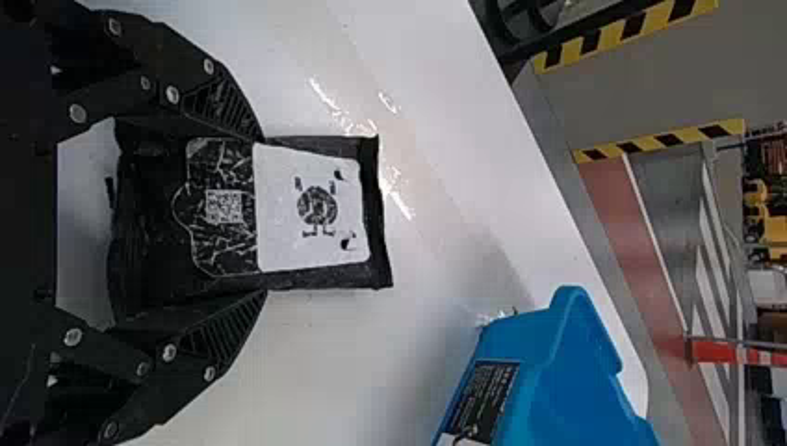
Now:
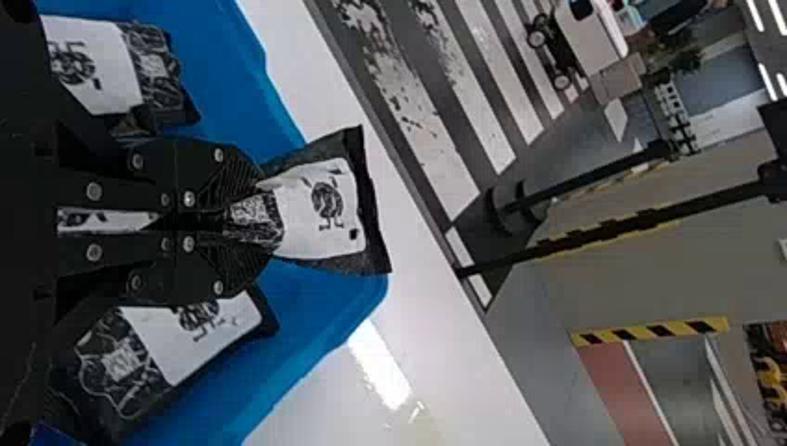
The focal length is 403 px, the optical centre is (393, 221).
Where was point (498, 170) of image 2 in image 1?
out of view
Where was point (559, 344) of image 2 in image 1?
[561, 162]
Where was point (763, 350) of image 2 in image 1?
[756, 173]
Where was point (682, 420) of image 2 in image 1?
[668, 236]
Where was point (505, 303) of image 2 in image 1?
hidden
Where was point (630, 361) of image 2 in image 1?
[629, 181]
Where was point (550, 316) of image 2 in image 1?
[553, 134]
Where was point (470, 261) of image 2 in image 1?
hidden
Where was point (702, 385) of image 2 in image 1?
[692, 205]
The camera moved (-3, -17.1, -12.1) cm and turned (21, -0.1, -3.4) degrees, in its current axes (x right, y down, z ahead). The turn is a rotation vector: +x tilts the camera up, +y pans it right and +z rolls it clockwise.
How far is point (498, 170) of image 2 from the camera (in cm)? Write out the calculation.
Same point in image 1: out of view, so can't triangulate
Estimated depth ~ 255.4 cm
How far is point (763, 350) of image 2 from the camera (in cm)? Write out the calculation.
Same point in image 1: (756, 173)
Lens distortion: small
With the camera's turn undone = (756, 173) rotated by (-21, 0.1, 3.4) degrees = (768, 346)
Parallax in x = 768 - 763 = 5 px, too small to triangulate
Estimated depth ~ 753.1 cm
